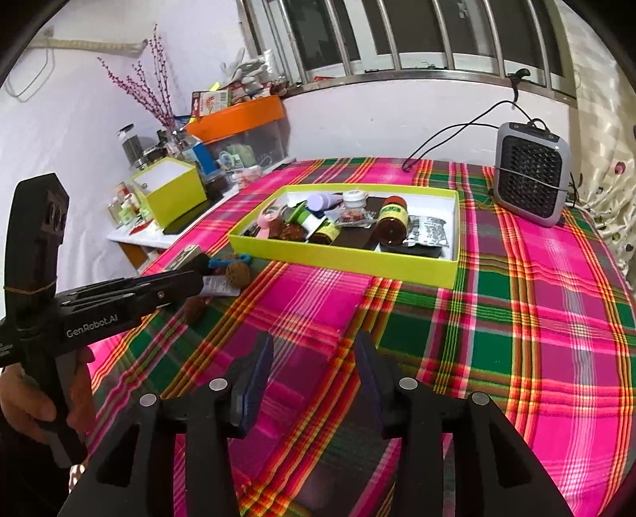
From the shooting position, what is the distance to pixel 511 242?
0.228 meters

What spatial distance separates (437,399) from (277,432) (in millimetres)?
128

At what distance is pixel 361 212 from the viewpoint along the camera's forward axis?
0.262 meters

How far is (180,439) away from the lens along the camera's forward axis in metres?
0.145

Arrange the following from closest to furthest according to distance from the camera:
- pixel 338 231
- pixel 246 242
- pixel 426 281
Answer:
pixel 426 281
pixel 338 231
pixel 246 242

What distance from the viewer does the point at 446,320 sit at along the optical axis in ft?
0.599

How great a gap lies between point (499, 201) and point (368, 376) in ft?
1.141

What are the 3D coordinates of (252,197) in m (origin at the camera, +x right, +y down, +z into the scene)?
(-0.139, -0.162, 0.499)

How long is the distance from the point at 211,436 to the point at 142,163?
41.74 inches

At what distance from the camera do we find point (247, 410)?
0.069 metres

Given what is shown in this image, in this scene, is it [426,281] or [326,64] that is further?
[326,64]

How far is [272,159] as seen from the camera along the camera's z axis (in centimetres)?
68.7

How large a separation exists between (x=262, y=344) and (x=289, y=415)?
88 mm

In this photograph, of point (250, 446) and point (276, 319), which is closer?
point (250, 446)

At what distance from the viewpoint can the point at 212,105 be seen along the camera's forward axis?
20.72 inches

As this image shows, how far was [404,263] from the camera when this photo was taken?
0.690 ft

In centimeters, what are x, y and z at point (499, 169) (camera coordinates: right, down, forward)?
(25.7, -14.6, 25.1)

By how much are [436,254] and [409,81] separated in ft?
1.730

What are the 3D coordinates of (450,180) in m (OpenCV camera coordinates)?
(0.246, -0.170, 0.378)

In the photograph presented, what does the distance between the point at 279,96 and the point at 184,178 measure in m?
0.406

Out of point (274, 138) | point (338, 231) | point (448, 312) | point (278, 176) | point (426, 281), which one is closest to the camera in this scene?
point (448, 312)

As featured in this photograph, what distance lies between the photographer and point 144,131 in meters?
0.809

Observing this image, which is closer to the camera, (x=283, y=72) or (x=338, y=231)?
(x=338, y=231)
